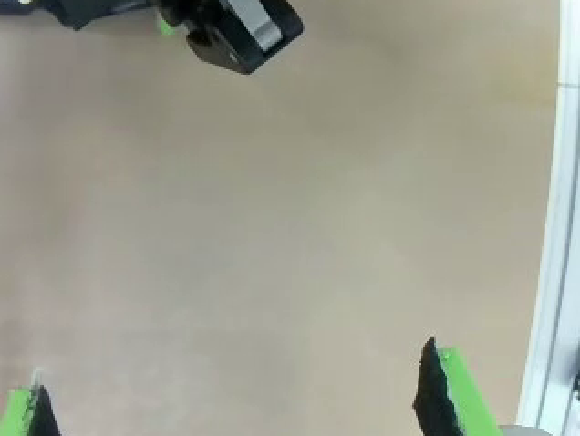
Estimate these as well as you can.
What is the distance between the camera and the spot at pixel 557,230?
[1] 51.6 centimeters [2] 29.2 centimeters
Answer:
1
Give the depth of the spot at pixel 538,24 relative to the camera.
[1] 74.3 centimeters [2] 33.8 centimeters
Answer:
2
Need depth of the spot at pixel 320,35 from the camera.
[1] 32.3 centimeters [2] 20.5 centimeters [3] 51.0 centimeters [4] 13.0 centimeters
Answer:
1
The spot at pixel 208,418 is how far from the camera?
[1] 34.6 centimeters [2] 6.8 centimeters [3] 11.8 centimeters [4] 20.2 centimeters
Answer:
1
